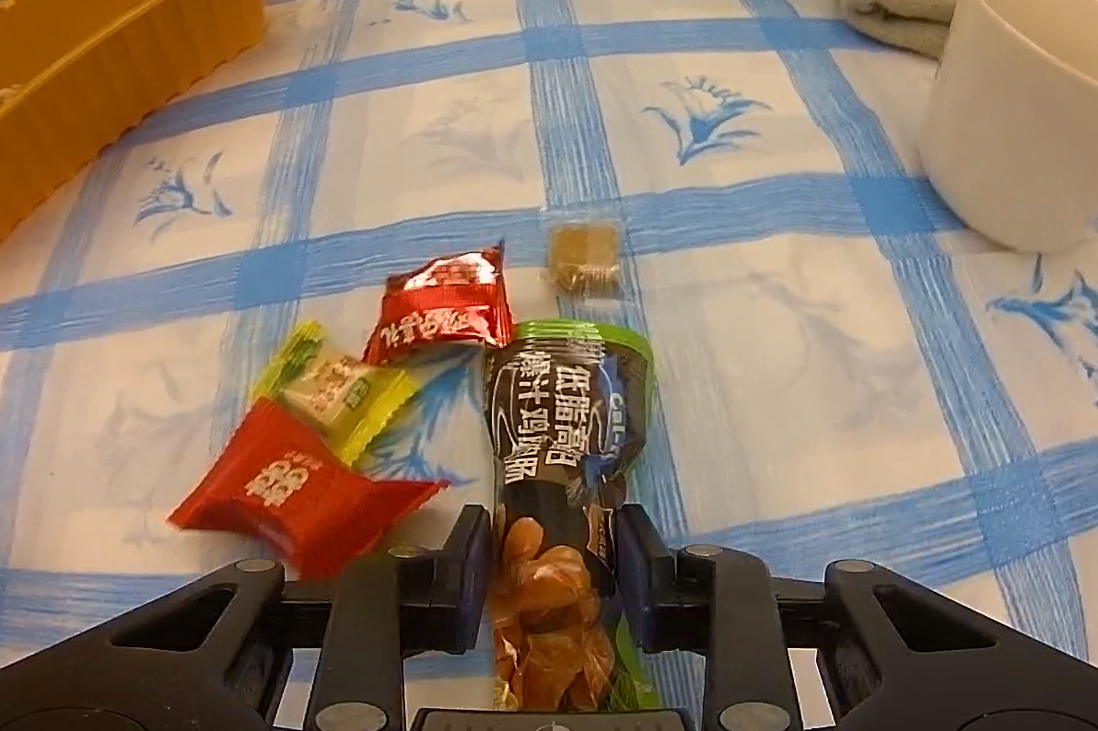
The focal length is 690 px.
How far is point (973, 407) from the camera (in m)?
0.182
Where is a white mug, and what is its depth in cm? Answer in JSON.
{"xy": [1042, 107], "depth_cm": 15.9}
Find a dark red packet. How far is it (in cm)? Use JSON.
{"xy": [443, 308], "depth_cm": 19.5}
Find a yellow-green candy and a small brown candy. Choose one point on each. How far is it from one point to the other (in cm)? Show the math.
Yellow-green candy: pixel (336, 390), depth ~ 18.9 cm
Small brown candy: pixel (583, 259), depth ~ 20.6 cm
Offset across the image ~ 8.1 cm
Depth offset = 20.6 - 18.9 = 1.7 cm
Distance = sqrt(offset across the image**2 + depth offset**2) = sqrt(8.1**2 + 1.7**2) = 8.3 cm
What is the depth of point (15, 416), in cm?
20.5
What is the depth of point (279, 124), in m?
0.276
